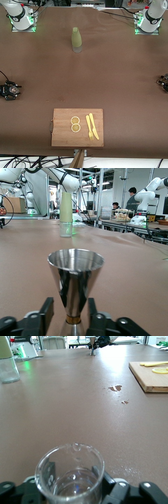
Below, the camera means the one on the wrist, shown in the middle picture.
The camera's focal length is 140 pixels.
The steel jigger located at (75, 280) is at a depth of 10.4 cm.
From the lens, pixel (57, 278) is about 11.1 cm away.
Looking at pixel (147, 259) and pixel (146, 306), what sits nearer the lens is pixel (146, 306).
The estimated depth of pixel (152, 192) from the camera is 146.0 cm.
